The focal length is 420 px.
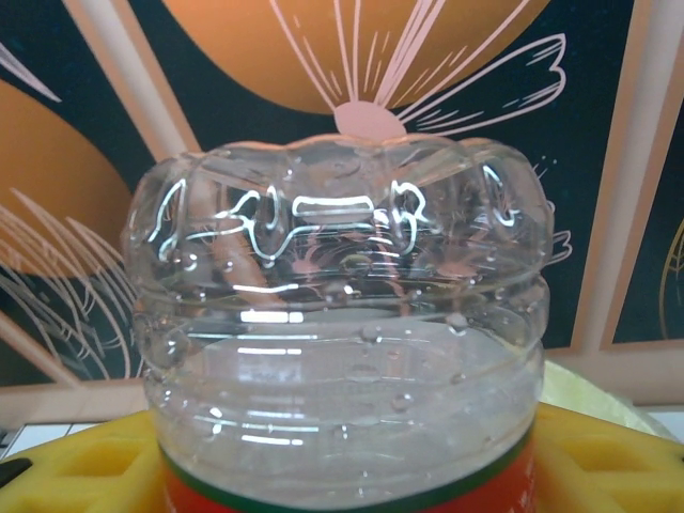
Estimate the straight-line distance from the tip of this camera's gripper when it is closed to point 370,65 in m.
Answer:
0.26

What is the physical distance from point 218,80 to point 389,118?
12.7 cm

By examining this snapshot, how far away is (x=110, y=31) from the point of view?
11.25 inches

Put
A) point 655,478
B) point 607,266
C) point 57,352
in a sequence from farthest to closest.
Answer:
point 57,352, point 607,266, point 655,478

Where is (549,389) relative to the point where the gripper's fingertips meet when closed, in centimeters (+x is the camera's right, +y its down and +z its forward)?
(13.0, 4.7, 17.2)

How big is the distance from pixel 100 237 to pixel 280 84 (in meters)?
0.25

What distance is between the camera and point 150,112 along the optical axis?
323mm

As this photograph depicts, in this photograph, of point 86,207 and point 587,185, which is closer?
point 587,185

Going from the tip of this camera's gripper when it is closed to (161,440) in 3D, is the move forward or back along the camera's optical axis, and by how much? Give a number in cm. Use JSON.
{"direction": "back", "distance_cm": 2.3}

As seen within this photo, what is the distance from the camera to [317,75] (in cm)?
29.4

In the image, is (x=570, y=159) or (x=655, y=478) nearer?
(x=655, y=478)

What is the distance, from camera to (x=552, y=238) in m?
0.37

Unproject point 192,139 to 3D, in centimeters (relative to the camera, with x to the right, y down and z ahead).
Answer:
(-11.9, -9.7, 33.6)

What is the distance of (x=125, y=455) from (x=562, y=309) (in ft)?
1.46

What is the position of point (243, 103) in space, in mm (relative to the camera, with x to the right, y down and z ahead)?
(-73, -117, 312)

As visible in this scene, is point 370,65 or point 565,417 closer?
point 565,417

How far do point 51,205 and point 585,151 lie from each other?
18.24 inches

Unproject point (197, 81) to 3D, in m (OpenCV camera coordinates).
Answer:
(-0.105, -0.130, 0.304)

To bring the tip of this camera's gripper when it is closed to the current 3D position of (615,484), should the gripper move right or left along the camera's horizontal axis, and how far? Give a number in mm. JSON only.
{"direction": "right", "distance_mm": 35}

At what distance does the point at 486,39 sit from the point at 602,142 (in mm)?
121

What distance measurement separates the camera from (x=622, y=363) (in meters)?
0.48

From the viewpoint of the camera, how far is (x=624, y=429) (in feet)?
0.23

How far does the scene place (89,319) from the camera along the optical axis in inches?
20.00

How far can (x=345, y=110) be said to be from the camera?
309 mm

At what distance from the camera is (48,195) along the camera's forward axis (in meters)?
0.39

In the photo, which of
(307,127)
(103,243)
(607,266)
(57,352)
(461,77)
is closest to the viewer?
(461,77)
